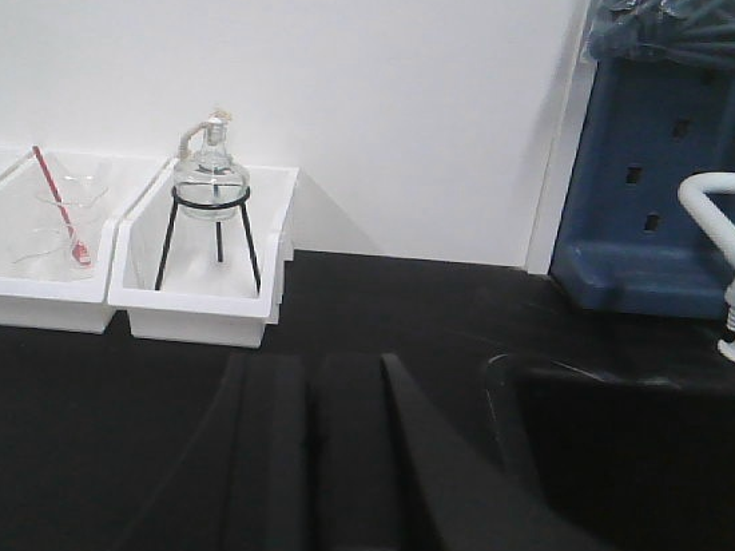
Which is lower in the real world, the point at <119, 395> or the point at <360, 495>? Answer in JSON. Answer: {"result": "point at <119, 395>"}
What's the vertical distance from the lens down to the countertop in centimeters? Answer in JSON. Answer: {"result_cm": 40.7}
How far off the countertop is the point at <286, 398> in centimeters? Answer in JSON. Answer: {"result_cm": 34.1}
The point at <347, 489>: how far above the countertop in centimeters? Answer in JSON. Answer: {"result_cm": 34.2}
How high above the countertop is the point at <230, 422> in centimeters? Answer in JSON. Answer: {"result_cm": 34.2}
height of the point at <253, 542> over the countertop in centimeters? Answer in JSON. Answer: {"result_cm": 34.7}
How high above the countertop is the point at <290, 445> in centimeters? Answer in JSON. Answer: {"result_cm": 34.3}
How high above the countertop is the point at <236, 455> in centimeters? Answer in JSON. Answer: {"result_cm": 34.3}
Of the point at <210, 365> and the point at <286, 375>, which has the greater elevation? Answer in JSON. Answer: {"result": "point at <286, 375>"}
